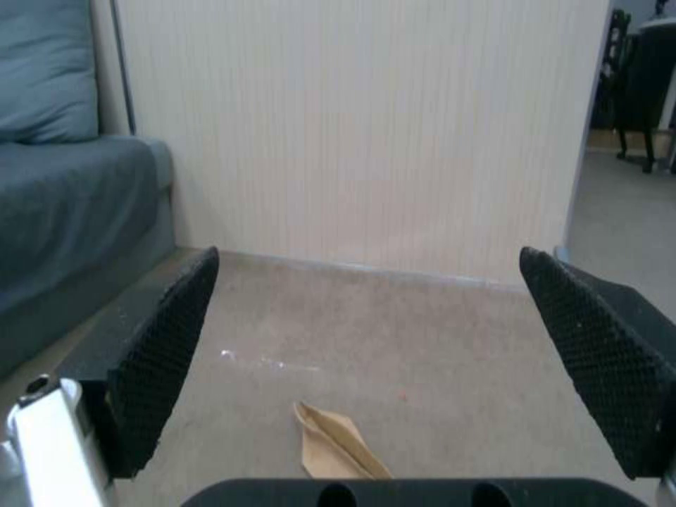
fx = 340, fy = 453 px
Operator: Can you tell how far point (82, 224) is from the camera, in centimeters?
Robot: about 77.8 centimeters
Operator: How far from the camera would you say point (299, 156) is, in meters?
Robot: about 1.032 meters
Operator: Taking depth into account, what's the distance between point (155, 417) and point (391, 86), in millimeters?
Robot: about 923 millimeters
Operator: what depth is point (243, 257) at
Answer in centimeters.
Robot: about 114.4 centimeters
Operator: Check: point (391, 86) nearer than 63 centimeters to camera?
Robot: no
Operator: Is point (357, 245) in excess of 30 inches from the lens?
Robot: yes
